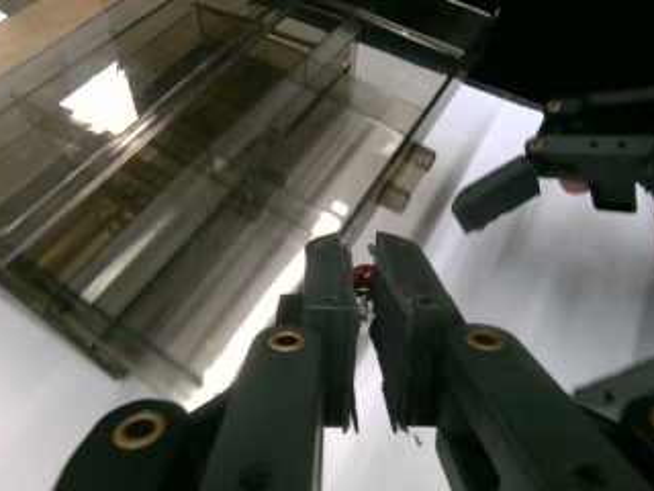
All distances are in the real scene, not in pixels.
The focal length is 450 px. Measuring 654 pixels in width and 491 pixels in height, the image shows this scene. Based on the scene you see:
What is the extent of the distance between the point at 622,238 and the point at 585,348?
8.1 centimetres

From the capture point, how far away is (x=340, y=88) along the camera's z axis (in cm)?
30.3

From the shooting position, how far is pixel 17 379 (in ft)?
0.671

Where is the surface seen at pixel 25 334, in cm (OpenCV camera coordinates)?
(-15.1, 4.5, 21.6)

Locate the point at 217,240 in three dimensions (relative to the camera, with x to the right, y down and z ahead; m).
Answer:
(-0.059, -0.003, 0.237)

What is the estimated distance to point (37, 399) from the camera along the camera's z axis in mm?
200

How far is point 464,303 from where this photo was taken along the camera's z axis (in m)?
0.239

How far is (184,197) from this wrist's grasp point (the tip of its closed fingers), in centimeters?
9.3

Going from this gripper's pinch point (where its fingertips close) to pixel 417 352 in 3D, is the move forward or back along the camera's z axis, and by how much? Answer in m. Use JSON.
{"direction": "back", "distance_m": 0.041}

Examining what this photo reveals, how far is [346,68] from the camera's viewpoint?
29.1 centimetres

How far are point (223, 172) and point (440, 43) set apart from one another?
145 millimetres

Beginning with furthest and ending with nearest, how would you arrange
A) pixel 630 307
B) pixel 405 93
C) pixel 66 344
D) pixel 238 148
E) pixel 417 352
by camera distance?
pixel 405 93 → pixel 630 307 → pixel 66 344 → pixel 238 148 → pixel 417 352

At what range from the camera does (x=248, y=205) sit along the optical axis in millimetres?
264

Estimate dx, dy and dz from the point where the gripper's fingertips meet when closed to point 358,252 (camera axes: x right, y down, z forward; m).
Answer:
(0.012, -0.004, 0.138)

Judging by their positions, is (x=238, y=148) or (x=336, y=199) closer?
(x=238, y=148)

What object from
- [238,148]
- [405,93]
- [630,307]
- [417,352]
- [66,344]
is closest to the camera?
[417,352]

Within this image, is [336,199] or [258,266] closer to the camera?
[258,266]

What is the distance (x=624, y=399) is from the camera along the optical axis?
13.9 cm

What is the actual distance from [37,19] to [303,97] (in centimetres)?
31.7

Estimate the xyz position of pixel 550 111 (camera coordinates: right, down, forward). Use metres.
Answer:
(0.103, -0.062, 0.207)

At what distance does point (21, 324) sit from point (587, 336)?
29.0 cm

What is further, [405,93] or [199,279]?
[405,93]

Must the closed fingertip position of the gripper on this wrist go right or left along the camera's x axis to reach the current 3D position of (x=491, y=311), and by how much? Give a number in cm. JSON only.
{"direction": "right", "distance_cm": 8.1}

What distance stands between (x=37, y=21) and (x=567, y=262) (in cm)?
46.9

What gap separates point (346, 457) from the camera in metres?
0.195

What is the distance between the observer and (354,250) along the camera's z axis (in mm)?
253

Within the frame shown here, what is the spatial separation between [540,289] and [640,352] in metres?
0.055
